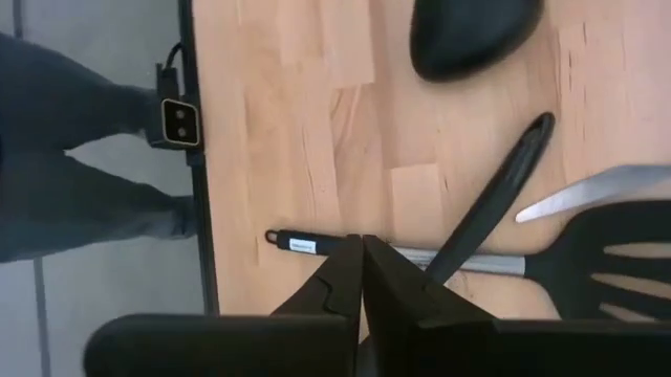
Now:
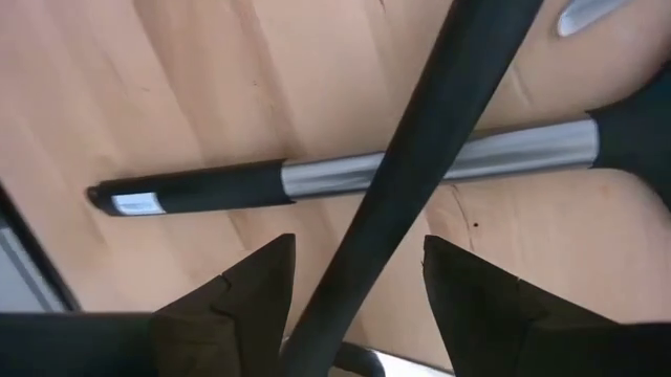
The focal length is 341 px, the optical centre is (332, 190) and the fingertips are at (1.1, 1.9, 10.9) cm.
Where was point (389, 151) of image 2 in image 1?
[442, 250]
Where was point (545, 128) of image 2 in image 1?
[505, 256]
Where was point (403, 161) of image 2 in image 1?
[447, 255]
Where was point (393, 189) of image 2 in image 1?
[441, 266]
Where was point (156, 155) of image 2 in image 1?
[315, 223]
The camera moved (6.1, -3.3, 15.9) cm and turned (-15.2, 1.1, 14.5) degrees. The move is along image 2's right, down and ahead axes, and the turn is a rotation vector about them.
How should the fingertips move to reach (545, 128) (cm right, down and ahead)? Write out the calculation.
Match in image 1: (505, 256)
Lens distortion: small
Corrected for the turn = (505, 256) rotated by (15.2, -1.1, -14.5) degrees = (497, 121)
Disparity in x = 497 − 545 = -48 px
Pixels from centre = 497 − 332 = 165 px
Depth = (focal length × move right − pixels from centre × move ahead) ÷ disparity = (341 × 6.1 − 165 × 15.9) ÷ (-48) = (2080.1 − 2623.5) ÷ (-48) = -543.4 ÷ (-48) = 11.3 cm
Right of the camera = (x − centre x) × depth ÷ focal length = (545 − 332) × 11.3 ÷ 341 = 7.1 cm
Down from the camera = (y − centre y) × depth ÷ focal length = (128 − 190) × 11.3 ÷ 341 = -2.1 cm
Offset = (right, down, depth) − fingertips = (7.1, -2.1, 11.3) − (1.1, 1.9, 10.9) = (6.0, -4.0, 0.4) cm
Between the fingers? no
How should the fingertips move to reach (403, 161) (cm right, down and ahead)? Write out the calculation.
Match in image 1: (447, 255)
Lens distortion: small
Corrected for the turn = (447, 255) rotated by (15.2, -1.1, -14.5) degrees = (440, 135)
Disparity in x = 440 − 403 = 37 px
Pixels from centre = 440 − 332 = 108 px
Depth = (focal length × move right − pixels from centre × move ahead) ÷ disparity = (341 × 6.1 − 108 × 15.9) ÷ 37 = (2080.1 − 1717.2) ÷ 37 = 362.9 ÷ 37 = 9.8 cm
Right of the camera = (x − centre x) × depth ÷ focal length = (403 − 332) × 9.8 ÷ 341 = 2.0 cm
Down from the camera = (y − centre y) × depth ÷ focal length = (161 − 190) × 9.8 ÷ 341 = -0.8 cm
Offset = (right, down, depth) − fingertips = (2.0, -0.8, 9.8) − (1.1, 1.9, 10.9) = (0.9, -2.7, -1.1) cm
Between the fingers? no
